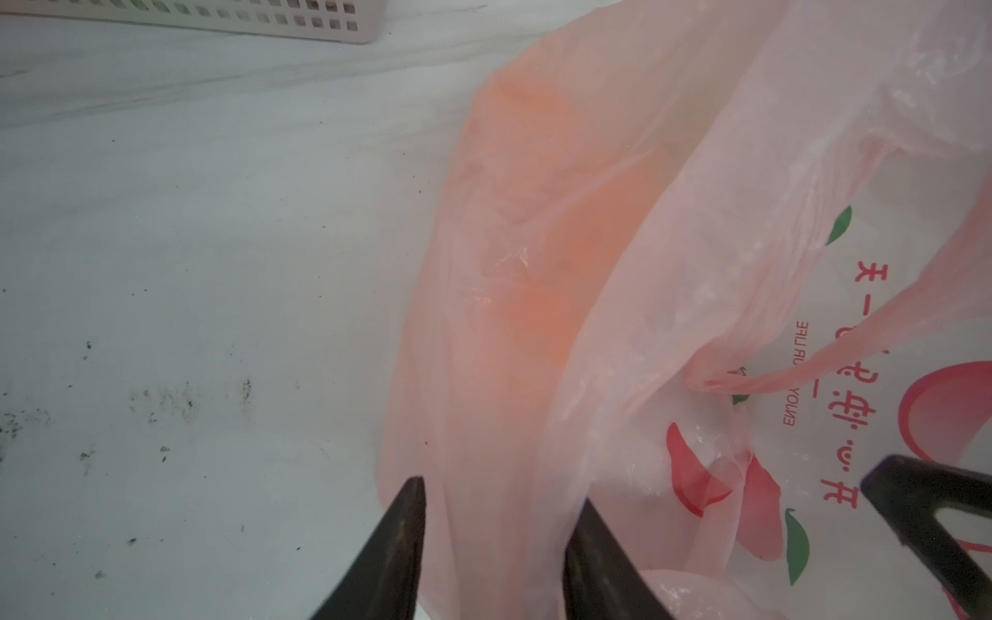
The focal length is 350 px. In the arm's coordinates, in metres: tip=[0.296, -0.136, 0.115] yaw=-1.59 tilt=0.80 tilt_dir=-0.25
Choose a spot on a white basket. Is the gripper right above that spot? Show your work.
White basket: pixel (332, 20)
Spot straight below the gripper: (449, 458)
Gap right in the picture: about -0.087 m
Gap up in the picture: about 0.255 m
Picture right, in the arm's axes = (cos(yaw), sin(yaw)) = (cos(-1.59), sin(-1.59)) = (-0.019, -1.000)
Picture up, in the arm's axes = (-sin(yaw), cos(yaw)) = (1.000, -0.019)
Move = gap right * picture right + gap up * picture up = -0.087 * (-0.019, -1.000) + 0.255 * (1.000, -0.019) = (0.257, 0.082) m
Goal = tip + move = (0.296, -0.136) + (0.257, 0.082) = (0.553, -0.054) m
Distance to move = sqrt(0.257^2 + 0.082^2) = 0.270 m
Lined up (within 0.02 m)? 0.270 >= 0.02, so no
